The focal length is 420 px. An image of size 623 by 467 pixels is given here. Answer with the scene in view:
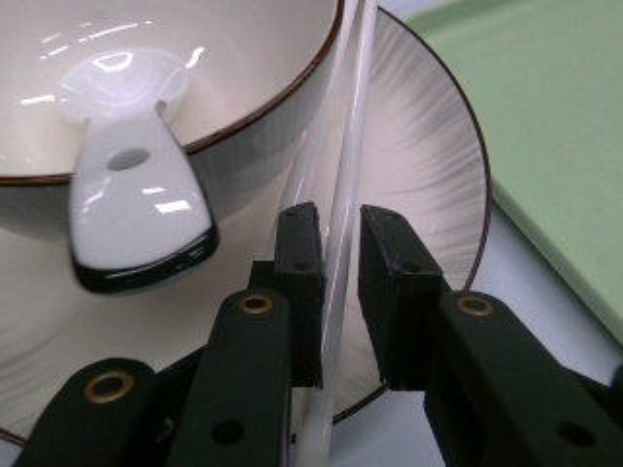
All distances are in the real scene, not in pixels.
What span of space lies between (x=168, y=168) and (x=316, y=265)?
0.104 feet

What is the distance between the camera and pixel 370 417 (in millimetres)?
131

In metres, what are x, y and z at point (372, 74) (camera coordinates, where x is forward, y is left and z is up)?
(0.169, -0.024, 0.063)

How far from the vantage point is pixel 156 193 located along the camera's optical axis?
0.06m

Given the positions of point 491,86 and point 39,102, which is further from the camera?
point 491,86

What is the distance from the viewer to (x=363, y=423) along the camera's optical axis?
0.13 m

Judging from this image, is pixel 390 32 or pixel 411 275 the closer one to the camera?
pixel 411 275

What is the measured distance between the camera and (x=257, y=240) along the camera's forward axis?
14.4 cm

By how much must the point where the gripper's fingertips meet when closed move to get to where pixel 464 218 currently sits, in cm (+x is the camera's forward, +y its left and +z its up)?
(1.7, -4.0, 1.1)

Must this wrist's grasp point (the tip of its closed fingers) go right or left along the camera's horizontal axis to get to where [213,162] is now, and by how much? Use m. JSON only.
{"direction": "left", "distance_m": 0.025}

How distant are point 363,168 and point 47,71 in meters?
0.11

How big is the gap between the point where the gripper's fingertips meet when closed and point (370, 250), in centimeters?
2.4

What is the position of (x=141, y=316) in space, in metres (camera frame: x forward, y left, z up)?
(0.129, 0.053, -0.026)

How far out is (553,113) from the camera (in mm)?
187

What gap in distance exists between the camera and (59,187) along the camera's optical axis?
7.2 cm

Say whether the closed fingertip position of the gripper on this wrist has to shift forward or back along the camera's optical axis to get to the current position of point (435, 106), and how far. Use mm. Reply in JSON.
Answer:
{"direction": "forward", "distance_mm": 40}

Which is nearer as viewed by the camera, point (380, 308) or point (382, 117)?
point (380, 308)

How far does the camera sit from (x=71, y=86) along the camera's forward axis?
0.14 metres

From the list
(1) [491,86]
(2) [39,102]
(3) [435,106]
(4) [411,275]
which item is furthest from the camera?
(1) [491,86]

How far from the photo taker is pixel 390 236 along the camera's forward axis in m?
0.09

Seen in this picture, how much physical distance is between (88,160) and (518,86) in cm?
19.1

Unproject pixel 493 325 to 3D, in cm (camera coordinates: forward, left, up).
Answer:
(6.5, -2.8, -1.4)

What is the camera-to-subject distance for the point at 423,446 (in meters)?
0.13

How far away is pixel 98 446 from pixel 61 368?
3.33 inches

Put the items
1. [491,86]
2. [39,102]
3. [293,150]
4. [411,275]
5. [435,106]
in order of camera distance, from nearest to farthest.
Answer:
1. [411,275]
2. [293,150]
3. [39,102]
4. [435,106]
5. [491,86]

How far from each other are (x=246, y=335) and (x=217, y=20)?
0.407ft

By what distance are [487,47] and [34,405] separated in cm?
22.6
